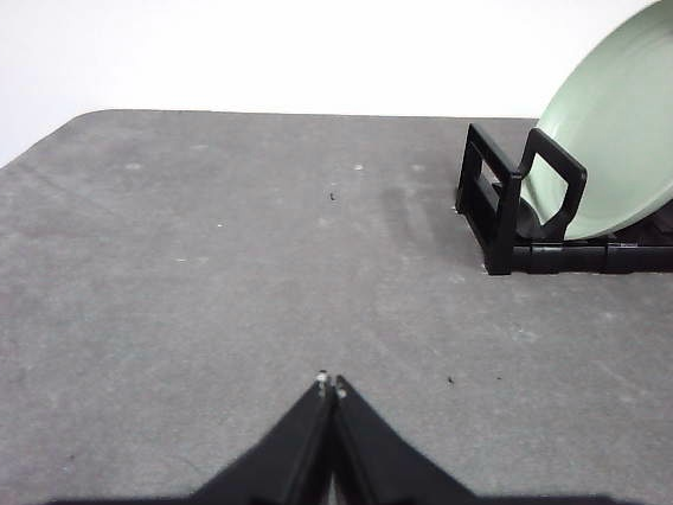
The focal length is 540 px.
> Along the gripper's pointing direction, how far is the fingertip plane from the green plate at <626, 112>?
~33.6 cm
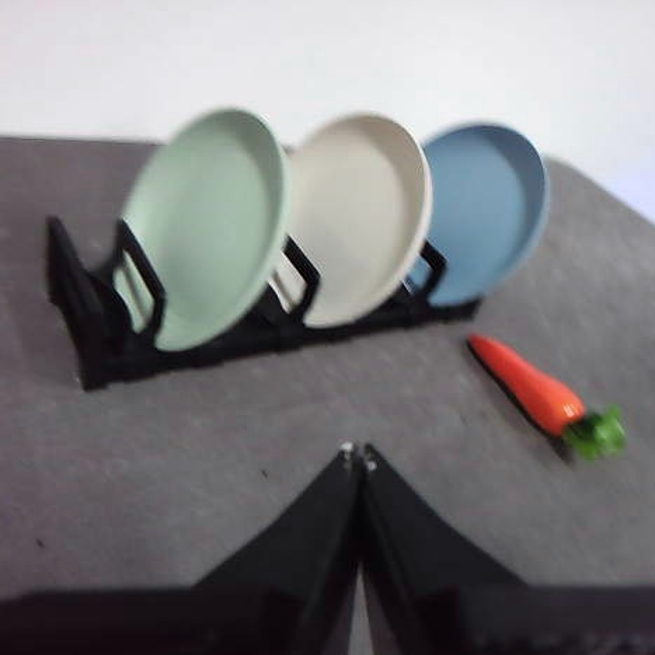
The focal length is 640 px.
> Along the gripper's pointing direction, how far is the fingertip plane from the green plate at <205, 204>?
~42.0 cm
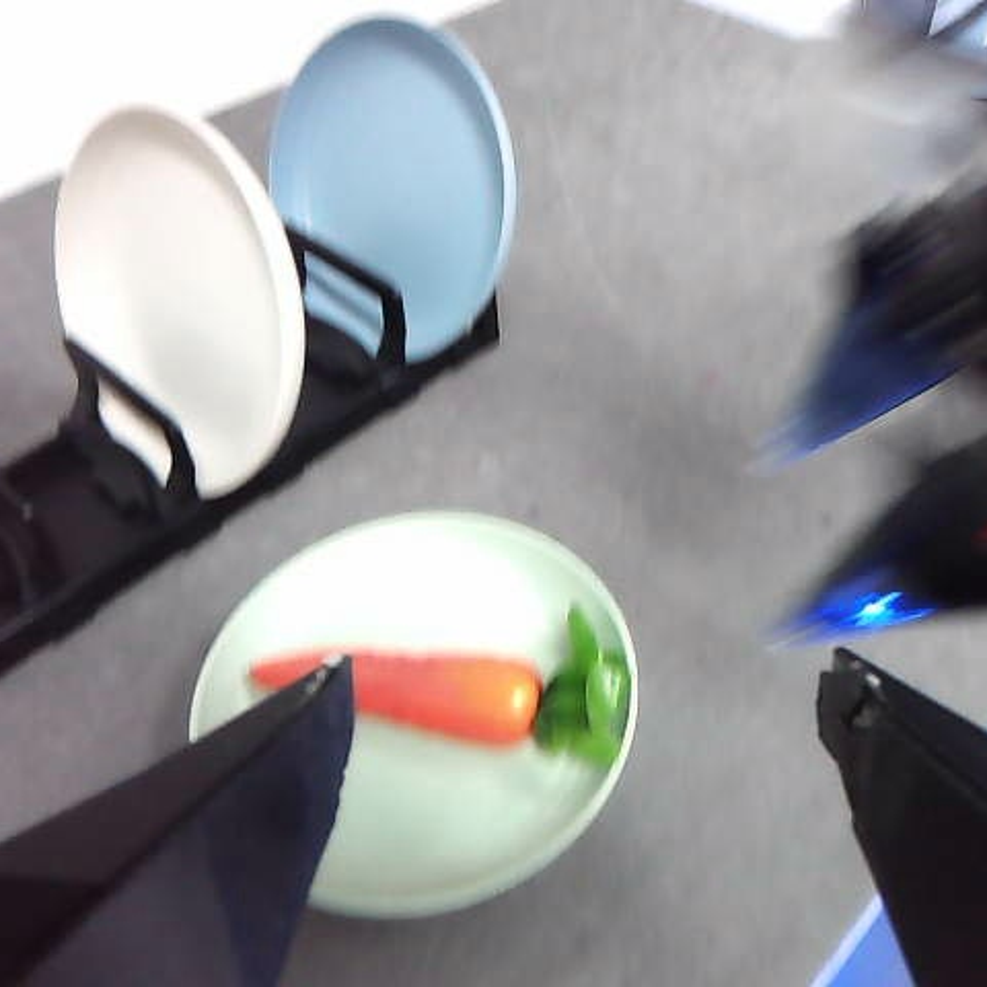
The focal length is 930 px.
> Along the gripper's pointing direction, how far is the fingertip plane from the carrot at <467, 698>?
~24.4 cm
